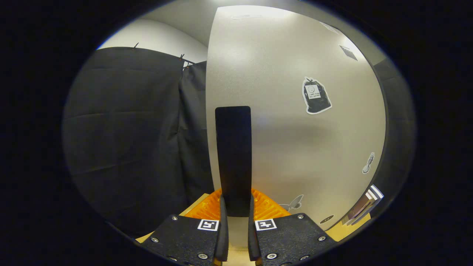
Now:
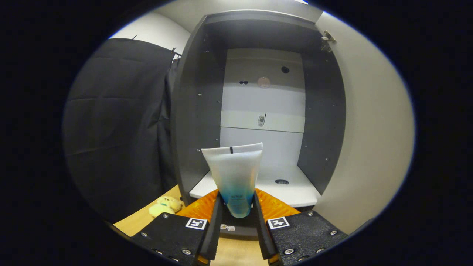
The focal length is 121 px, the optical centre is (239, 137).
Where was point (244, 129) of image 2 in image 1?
hidden
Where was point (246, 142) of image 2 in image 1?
hidden
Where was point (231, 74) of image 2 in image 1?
hidden
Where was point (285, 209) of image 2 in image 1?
on the gripper
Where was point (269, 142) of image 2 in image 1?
hidden
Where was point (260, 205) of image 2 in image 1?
on the gripper
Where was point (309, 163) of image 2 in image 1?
hidden
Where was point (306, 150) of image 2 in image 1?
hidden
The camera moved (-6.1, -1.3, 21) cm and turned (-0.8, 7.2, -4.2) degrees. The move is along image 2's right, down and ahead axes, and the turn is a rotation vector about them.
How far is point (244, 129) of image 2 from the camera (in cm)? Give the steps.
In image 1: hidden, so can't triangulate
Depth by eye ≈ 47.0 cm
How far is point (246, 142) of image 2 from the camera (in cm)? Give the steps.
In image 1: hidden, so can't triangulate
Depth by eye ≈ 47.6 cm
